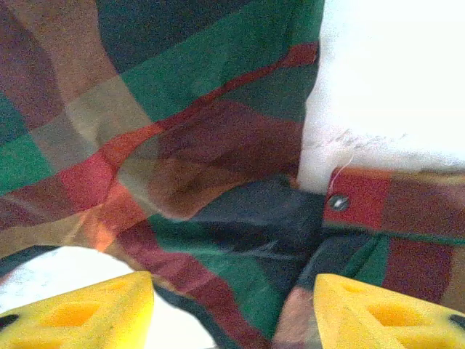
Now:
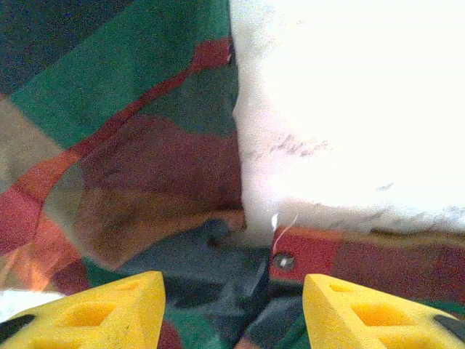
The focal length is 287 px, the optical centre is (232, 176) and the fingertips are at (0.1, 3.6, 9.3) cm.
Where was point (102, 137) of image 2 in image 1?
[187, 114]
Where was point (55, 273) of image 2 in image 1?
[121, 232]
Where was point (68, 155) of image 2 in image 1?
[153, 127]
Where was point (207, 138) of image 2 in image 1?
[278, 122]
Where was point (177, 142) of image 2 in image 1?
[250, 124]
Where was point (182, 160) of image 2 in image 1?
[251, 138]
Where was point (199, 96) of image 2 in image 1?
[279, 87]
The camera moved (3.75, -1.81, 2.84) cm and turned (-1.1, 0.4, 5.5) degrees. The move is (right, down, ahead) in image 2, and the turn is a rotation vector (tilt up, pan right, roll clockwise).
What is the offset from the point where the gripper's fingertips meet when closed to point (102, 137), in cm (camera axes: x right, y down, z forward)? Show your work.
Same point in image 1: (187, 114)
Lens distortion: small
Without the rotation = (187, 114) rotated by (1.1, -0.4, -5.5) degrees = (179, 113)
Parallax in x = 179 − 102 = 77 px
Pixels from centre = 179 − 232 = -53 px
Depth = (focal length × move right − pixels from centre × move ahead) / parallax = (287 × 3.75 − (-53) × 2.84) / 77 = (1076.25 − (-150.52)) / 77 = 1226.77 / 77 = 15.9 cm
Right of the camera = (x − centre x) × depth / focal length = (102 − 232) × 15.9 / 287 = -7.2 cm
Down from the camera = (y − centre y) × depth / focal length = (137 − 176) × 15.9 / 287 = -2.2 cm
From the fingertips = (right, down, depth) − fingertips = (-7.2, -2.2, 15.9) − (0.1, 3.6, 9.3) = (-7.3, -5.8, 6.6) cm
Between the fingers? no
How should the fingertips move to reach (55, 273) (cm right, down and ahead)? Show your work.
Same point in image 1: (121, 232)
Lens distortion: small
Without the rotation = (121, 232) rotated by (1.1, -0.4, -5.5) degrees = (125, 237)
Parallax in x = 125 − 55 = 70 px
Pixels from centre = 125 − 232 = -107 px
Depth = (focal length × move right − pixels from centre × move ahead) / parallax = (287 × 3.75 − (-107) × 2.84) / 70 = (1076.25 − (-303.88)) / 70 = 1380.13 / 70 = 19.7 cm
Right of the camera ≈ -12.3 cm
Down from the camera ≈ 6.7 cm
From the fingertips = (right, down, depth) − fingertips = (-12.3, 6.7, 19.7) − (0.1, 3.6, 9.3) = (-12.4, 3.1, 10.4) cm
Between the fingers? no
